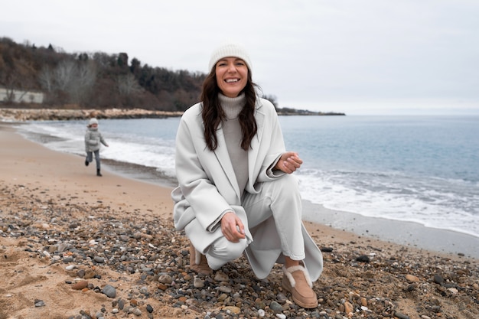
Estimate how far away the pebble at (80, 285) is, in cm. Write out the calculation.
Edges: (71, 286), (88, 283)
Real size ≈ 10.8 cm
Apparent size = sqrt((88 - 71)^2 + (286 - 283)^2) = 17 px
Focal length ≈ 390 px
Depth = focal length * real size / apparent size = 390 * 10.8 / 17 = 247.8 cm
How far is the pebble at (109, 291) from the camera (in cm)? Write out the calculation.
Edges: (101, 291), (116, 291)
Real size ≈ 9.5 cm
Apparent size = 116 - 101 = 15 px
Depth = focal length * real size / apparent size = 390 * 9.5 / 15 = 247.0 cm
